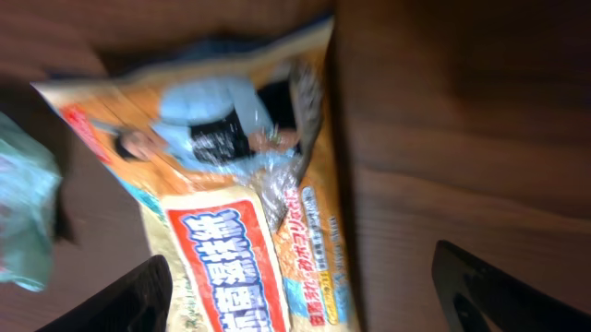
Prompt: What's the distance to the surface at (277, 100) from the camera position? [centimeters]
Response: 11.8cm

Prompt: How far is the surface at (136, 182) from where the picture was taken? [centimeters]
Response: 13.4cm

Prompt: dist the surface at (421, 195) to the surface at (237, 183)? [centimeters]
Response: 9.5cm

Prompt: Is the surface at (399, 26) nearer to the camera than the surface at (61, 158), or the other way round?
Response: the surface at (399, 26)

